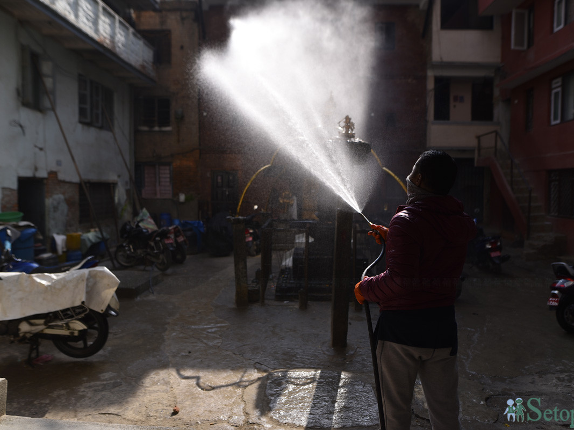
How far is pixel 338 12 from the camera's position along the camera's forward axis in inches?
642

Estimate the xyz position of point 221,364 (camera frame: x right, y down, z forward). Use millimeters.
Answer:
(-721, 1650, 4495)

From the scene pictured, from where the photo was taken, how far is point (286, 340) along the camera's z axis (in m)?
5.20

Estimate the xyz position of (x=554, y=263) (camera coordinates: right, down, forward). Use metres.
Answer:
(3.84, 0.70, 5.87)

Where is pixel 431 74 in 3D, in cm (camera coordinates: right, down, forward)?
(571, -557, 1616)

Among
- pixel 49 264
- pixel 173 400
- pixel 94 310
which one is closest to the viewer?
pixel 173 400

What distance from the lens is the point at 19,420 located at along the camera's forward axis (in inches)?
116

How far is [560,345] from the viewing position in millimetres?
5093

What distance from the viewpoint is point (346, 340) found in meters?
4.92

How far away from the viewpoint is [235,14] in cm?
1660

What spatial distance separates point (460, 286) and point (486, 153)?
10389 mm

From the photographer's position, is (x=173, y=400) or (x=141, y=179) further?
(x=141, y=179)

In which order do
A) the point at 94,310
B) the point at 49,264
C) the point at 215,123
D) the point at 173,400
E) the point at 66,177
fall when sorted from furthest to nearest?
the point at 215,123 → the point at 66,177 → the point at 49,264 → the point at 94,310 → the point at 173,400

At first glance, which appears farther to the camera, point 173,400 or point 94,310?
point 94,310

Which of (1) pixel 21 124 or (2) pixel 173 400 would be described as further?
(1) pixel 21 124

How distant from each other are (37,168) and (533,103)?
15030 mm

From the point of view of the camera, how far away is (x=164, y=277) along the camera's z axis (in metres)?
9.14

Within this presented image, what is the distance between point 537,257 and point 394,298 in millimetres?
10636

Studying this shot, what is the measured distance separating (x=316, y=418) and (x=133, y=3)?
17.1 meters

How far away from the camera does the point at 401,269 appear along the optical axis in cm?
213

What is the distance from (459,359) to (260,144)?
13.6 meters

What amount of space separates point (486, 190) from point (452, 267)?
16.3 meters

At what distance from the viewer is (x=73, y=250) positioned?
11110mm
